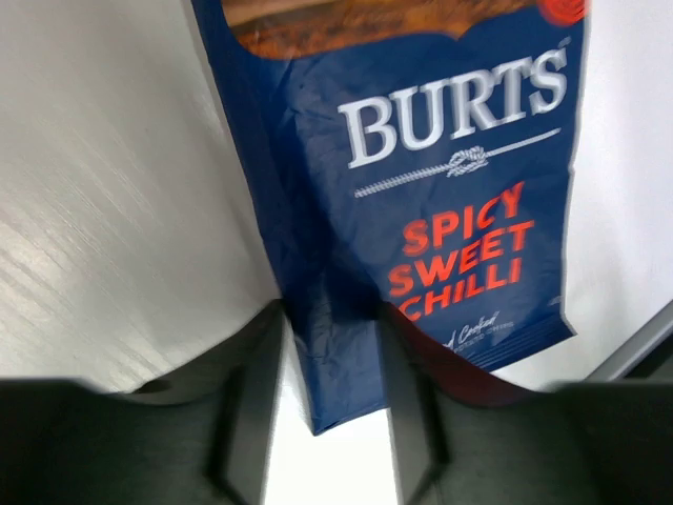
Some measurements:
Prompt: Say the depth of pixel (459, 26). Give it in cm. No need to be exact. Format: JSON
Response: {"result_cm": 12}

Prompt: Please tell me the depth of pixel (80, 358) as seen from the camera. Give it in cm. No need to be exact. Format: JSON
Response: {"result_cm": 13}

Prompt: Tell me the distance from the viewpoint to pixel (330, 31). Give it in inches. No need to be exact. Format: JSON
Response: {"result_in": 4}

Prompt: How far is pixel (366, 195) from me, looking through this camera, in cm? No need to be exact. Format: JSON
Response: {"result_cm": 13}

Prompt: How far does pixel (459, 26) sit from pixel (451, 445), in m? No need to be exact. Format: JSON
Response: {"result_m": 0.11}

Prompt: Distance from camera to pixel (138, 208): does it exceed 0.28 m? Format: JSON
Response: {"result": false}

